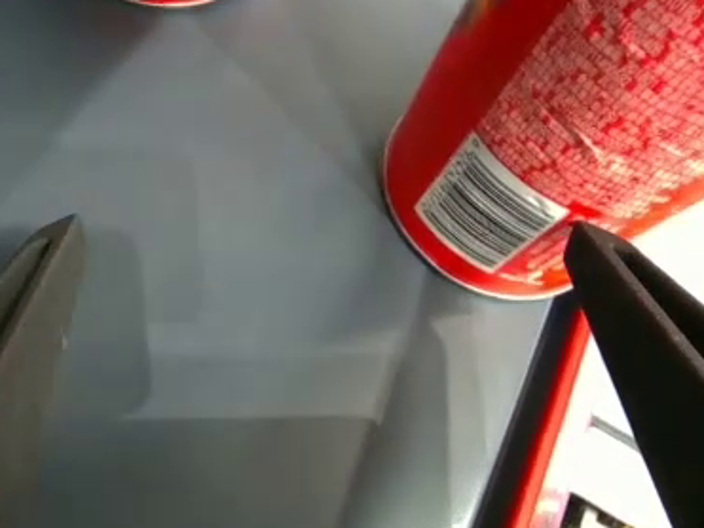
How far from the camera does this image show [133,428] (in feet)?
0.431

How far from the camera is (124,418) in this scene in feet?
0.432

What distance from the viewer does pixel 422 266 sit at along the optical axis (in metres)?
0.163

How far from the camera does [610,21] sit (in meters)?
0.096

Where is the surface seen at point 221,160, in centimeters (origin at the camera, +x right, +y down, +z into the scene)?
(-3.5, -2.7, 16.2)

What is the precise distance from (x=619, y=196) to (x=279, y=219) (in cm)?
7.8

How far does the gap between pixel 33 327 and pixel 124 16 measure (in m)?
0.112

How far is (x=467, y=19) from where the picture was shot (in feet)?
0.411

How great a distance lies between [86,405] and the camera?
131 millimetres

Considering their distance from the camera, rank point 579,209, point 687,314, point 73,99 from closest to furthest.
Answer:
point 687,314 → point 579,209 → point 73,99

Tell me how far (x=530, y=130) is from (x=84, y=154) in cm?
10.7

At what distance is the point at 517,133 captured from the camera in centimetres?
12.1

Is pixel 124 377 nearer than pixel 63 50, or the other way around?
pixel 124 377

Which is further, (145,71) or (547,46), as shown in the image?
(145,71)

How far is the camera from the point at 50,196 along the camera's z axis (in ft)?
0.483

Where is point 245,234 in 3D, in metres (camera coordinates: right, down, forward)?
(-0.027, -0.007, 0.155)

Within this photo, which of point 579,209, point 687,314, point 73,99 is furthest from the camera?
point 73,99

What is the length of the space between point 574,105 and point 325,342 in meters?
0.075

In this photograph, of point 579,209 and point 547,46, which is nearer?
point 547,46

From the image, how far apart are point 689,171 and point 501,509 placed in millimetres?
82

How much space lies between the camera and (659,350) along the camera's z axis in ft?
0.331

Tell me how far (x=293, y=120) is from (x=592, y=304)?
0.092 metres

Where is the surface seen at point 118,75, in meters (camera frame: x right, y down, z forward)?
(-0.064, -0.051, 0.164)
